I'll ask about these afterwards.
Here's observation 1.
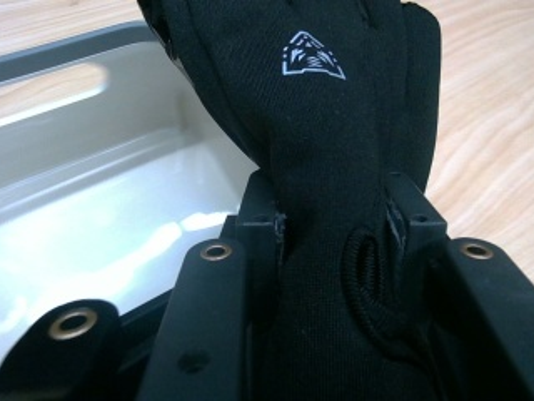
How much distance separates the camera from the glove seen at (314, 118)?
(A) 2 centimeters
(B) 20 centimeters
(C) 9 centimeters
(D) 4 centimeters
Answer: C
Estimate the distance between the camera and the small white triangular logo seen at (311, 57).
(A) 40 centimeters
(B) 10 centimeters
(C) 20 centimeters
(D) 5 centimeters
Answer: B
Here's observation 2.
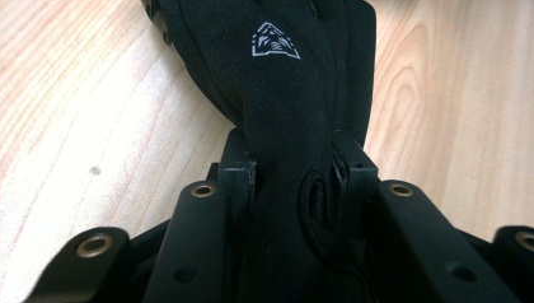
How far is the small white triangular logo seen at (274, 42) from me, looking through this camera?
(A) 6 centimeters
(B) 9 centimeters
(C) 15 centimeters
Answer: B
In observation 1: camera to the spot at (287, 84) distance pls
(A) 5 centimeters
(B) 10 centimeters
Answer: B
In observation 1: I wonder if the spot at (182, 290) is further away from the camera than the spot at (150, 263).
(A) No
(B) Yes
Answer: A
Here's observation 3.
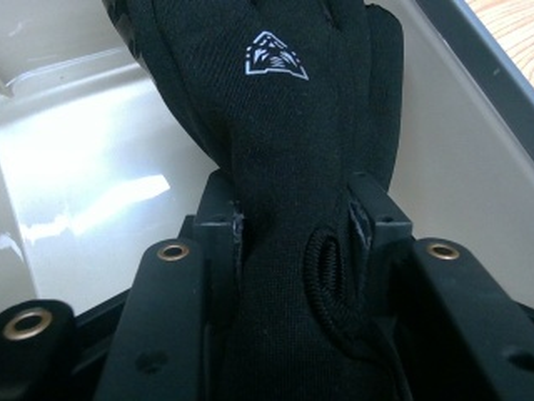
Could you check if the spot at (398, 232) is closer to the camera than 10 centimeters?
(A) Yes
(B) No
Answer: A
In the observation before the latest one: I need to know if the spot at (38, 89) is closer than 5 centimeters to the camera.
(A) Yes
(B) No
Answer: B
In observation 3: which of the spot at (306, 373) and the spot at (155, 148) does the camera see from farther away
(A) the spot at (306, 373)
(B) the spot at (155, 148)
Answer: B
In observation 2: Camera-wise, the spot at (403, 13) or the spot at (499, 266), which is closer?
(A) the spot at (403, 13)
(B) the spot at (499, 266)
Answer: B
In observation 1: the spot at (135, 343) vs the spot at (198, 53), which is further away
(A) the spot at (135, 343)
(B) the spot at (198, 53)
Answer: B
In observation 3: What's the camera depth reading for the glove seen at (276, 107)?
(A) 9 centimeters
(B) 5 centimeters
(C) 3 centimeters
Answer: A
